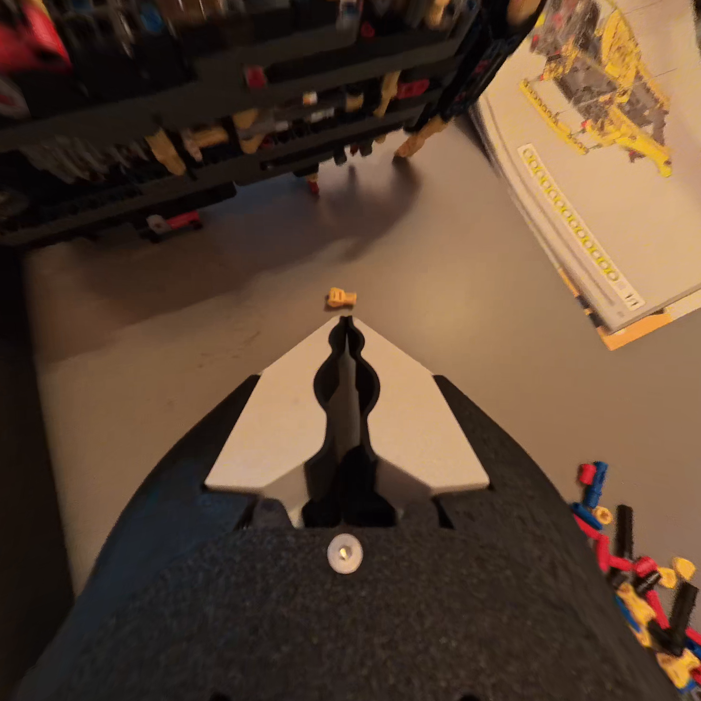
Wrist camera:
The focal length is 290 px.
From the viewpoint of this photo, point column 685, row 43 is 0.216 m away.
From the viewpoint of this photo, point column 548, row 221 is 0.189 m away.
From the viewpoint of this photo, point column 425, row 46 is 0.107 m away.
